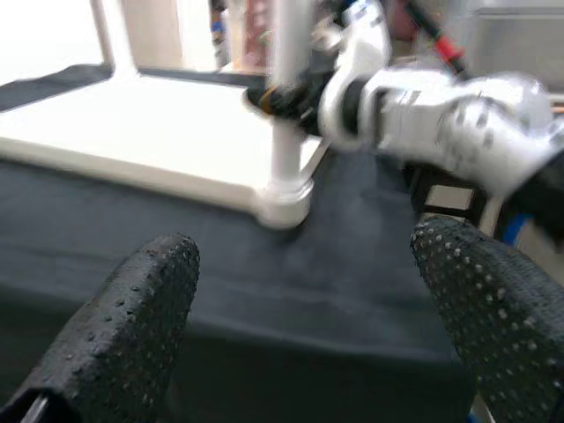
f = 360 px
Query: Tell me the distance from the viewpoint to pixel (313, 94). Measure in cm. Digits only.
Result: 28.8
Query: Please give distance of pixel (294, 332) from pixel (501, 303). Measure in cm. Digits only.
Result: 19.7
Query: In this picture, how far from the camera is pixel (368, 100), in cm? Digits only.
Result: 25.7
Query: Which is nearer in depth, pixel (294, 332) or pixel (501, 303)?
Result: pixel (501, 303)
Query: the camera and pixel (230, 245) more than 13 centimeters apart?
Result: Yes
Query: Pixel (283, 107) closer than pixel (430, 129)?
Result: No
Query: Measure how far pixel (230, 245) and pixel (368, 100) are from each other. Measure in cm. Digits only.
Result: 16.9
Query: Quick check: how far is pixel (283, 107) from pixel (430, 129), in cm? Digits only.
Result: 12.2
